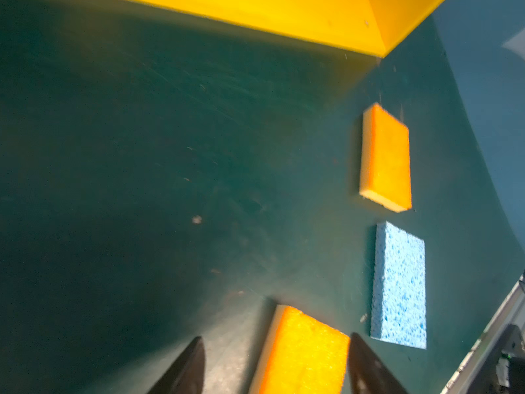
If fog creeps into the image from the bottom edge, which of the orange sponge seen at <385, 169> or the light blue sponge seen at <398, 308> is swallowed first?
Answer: the light blue sponge
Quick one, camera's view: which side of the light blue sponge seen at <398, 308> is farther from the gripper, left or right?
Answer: right
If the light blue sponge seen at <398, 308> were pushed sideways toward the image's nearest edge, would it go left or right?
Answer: right
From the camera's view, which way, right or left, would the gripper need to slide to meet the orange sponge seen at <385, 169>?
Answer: right
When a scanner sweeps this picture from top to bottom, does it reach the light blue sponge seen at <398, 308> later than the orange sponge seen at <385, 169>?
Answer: yes
